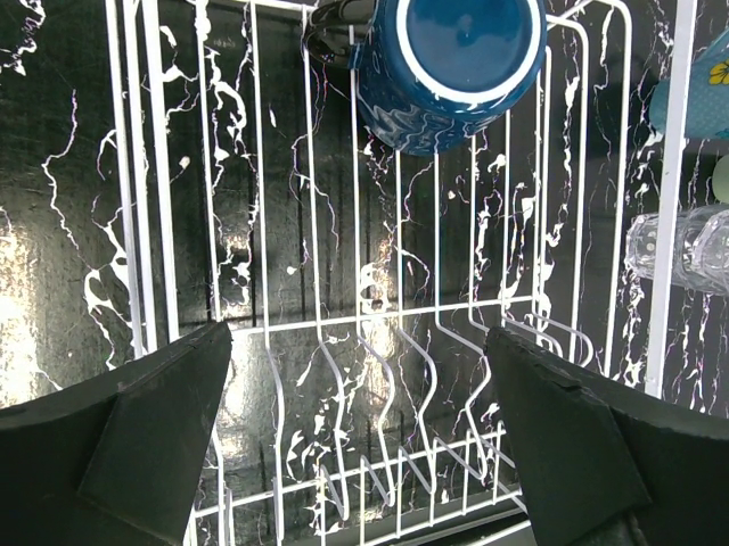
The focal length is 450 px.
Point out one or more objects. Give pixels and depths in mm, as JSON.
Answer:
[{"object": "light blue mug", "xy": [697, 97], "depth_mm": 382}]

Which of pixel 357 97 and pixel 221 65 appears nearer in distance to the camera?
pixel 221 65

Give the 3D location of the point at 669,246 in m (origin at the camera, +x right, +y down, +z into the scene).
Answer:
(0.188, -0.019, 0.272)

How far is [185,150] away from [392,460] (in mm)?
262

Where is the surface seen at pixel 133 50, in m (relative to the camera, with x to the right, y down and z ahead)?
(-0.125, -0.122, 0.236)

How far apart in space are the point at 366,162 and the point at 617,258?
0.284 m

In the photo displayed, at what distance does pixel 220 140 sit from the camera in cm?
26.1

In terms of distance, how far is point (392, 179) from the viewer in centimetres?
31.4

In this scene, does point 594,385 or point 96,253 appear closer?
point 594,385

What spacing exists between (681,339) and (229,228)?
0.514 metres

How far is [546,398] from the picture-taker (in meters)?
0.104

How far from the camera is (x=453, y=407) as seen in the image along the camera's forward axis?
0.365m

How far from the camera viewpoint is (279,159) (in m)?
0.277

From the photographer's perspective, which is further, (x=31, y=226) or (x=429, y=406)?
(x=429, y=406)

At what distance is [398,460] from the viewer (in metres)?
0.343

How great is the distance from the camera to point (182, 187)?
10.02 inches

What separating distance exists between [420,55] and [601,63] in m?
0.281

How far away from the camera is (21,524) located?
61 millimetres
